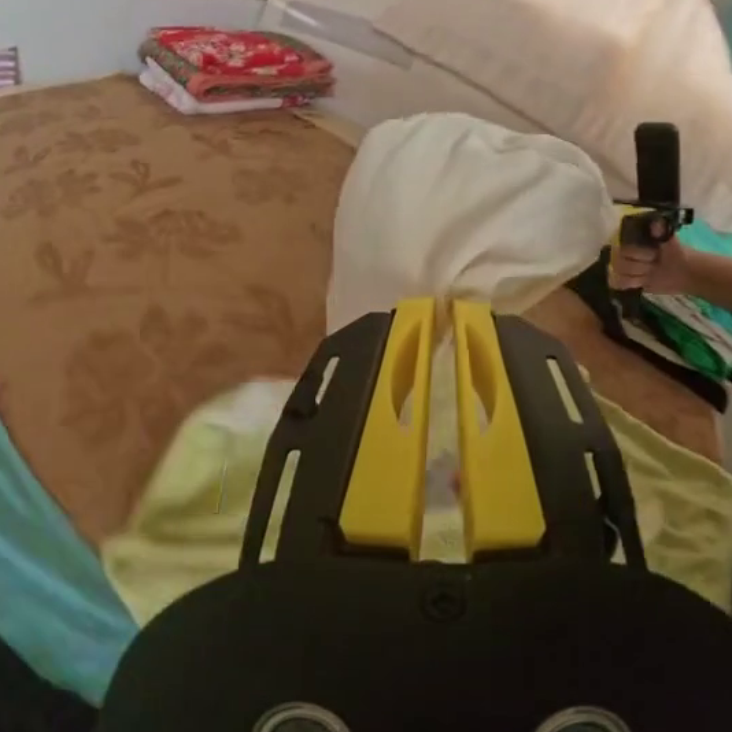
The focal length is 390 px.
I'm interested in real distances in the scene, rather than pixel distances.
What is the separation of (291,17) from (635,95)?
114.1cm

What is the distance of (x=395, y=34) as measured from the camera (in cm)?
82.3

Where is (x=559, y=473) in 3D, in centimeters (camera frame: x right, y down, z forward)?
(3.7, 2.2, 6.9)

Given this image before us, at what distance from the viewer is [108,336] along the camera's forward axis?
39.1 centimetres

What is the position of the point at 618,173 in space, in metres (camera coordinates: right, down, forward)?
(0.559, -0.428, 0.670)

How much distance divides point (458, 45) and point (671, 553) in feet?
3.70

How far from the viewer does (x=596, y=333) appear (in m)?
0.63

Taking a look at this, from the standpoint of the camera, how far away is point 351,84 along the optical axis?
0.97 m

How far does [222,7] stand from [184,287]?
3.929 feet

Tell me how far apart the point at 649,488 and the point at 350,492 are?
509 millimetres

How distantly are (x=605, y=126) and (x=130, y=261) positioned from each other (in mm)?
950

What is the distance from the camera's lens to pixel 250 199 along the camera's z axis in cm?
62.5

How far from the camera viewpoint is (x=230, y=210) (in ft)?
1.95

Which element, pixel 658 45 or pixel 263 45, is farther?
pixel 263 45

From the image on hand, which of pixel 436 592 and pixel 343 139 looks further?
pixel 343 139

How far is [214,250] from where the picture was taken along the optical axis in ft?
1.72

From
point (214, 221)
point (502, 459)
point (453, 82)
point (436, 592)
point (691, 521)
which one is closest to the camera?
point (436, 592)

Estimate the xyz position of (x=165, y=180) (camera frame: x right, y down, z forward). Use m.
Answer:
(-0.373, -0.307, 0.602)

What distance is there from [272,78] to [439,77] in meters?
0.45

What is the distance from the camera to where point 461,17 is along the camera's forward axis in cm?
70.5

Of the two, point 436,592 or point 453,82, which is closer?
point 436,592

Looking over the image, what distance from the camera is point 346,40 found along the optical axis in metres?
0.91

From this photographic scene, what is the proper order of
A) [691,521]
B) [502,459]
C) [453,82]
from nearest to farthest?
[502,459], [691,521], [453,82]
